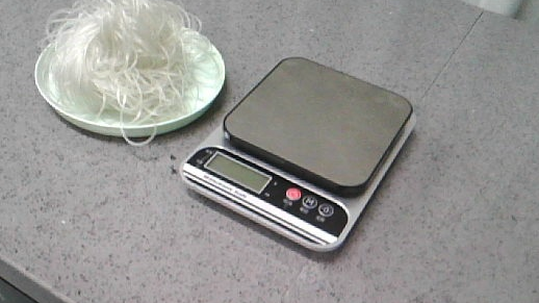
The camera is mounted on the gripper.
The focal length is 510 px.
Does the scale measure wider than 6 centimeters across?
yep
